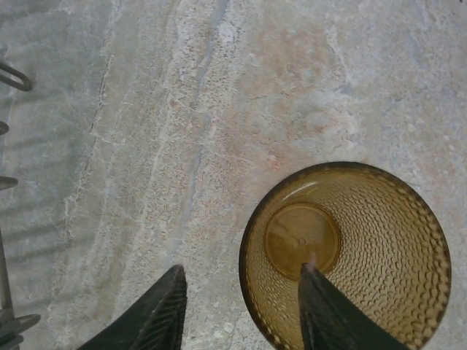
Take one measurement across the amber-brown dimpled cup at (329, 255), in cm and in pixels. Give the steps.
Real size ≈ 7.3 cm
Opposite edges: (239, 255), (449, 255)
Size in pixels = 449 − 239 = 210 px
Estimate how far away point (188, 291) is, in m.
0.174
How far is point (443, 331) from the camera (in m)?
0.168
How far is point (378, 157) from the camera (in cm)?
18.1
